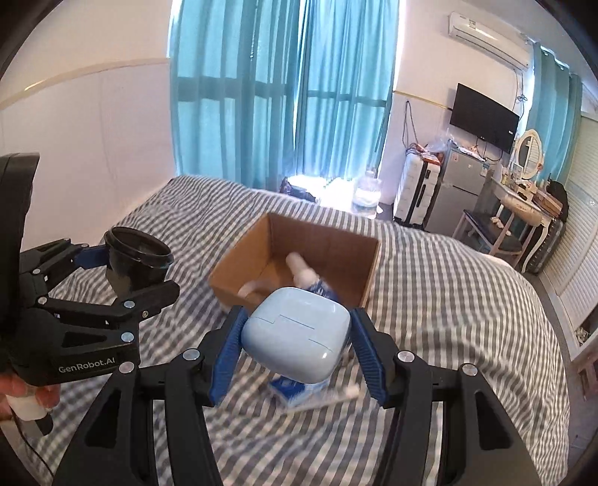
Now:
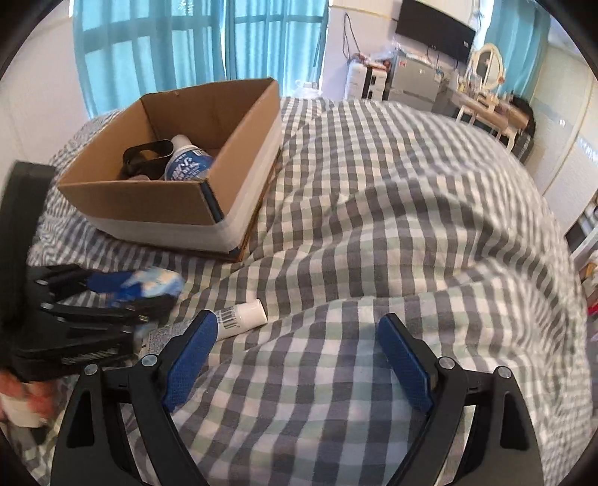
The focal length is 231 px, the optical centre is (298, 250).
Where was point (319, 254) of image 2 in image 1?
hidden
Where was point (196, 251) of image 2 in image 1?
hidden
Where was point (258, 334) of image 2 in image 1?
[356, 405]
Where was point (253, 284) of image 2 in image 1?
[353, 376]
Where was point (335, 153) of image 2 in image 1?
[405, 295]
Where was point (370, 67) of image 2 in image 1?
[426, 161]
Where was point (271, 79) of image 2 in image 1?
[376, 240]
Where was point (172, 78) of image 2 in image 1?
[250, 144]
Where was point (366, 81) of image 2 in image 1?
[421, 175]
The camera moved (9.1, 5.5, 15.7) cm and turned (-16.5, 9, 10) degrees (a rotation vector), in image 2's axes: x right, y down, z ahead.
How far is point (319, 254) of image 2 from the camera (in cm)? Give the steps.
Same point in image 1: hidden, so can't triangulate
Depth by eye ≈ 17.3 cm
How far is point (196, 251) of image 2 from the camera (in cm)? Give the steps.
Same point in image 1: hidden, so can't triangulate
Depth by eye ≈ 20.9 cm
